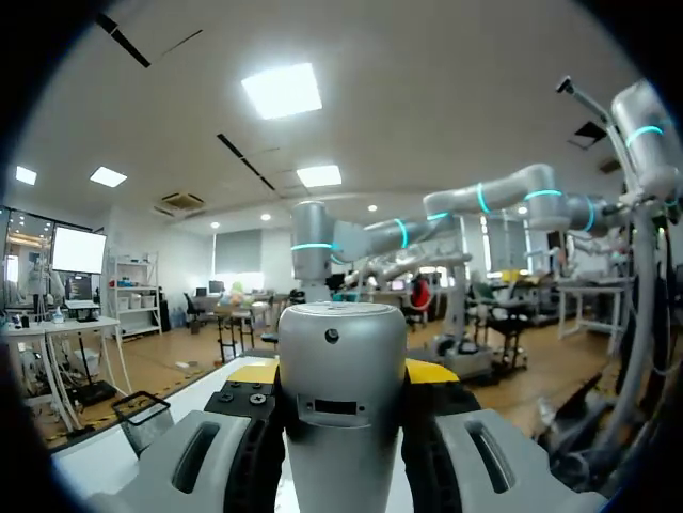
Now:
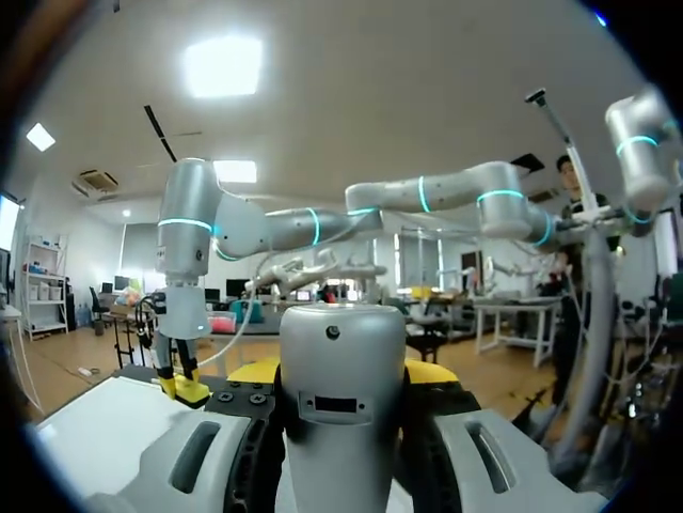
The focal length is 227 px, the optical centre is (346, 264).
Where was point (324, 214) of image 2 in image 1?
[409, 222]
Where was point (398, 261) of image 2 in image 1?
[487, 245]
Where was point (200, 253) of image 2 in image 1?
[326, 264]
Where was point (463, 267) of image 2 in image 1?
[549, 247]
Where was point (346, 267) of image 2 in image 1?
[435, 257]
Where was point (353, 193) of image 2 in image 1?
[430, 202]
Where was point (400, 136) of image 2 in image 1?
[467, 123]
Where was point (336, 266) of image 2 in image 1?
[426, 257]
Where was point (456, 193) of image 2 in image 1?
[507, 196]
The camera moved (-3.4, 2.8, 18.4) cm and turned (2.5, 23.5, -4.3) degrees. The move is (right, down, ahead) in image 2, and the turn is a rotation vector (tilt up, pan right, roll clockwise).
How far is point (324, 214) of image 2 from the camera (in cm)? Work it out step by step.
Same point in image 1: (409, 222)
Lens distortion: small
Without the rotation = (409, 222) rotated by (-2.5, -23.5, 4.3) degrees = (317, 235)
Parallax in y = 235 - 214 = 21 px
Pixels from centre = 235 - 264 = -29 px
Depth = (focal length · move down - pixels from centre · move ahead) / parallax = (227 · 2.8 - (-29) · 18.4) / 21 = (635.6 - (-533.6)) / 21 = 1169.2 / 21 = 55.7 cm
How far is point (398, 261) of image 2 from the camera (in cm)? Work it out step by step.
Same point in image 1: (487, 245)
Lens distortion: too large to triangulate
Depth by eye ≈ 498.3 cm
